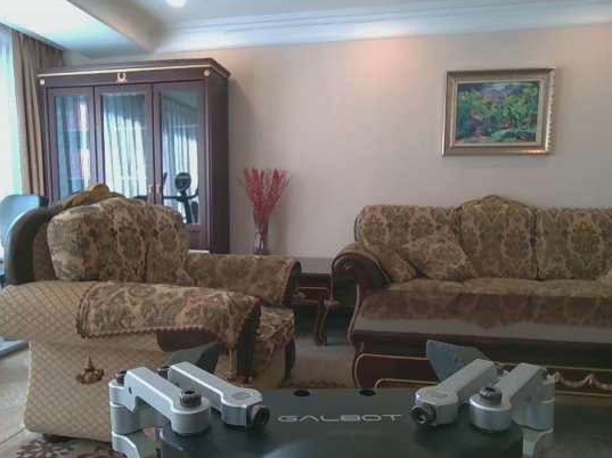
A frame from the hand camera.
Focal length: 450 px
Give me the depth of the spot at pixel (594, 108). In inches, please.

136.5

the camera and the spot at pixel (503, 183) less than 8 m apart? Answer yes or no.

Yes

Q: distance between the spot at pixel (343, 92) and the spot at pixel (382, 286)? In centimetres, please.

174.8

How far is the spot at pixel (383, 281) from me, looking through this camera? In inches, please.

115.8

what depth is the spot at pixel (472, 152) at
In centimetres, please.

363.3

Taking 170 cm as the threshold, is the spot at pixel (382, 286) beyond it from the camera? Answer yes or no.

Yes

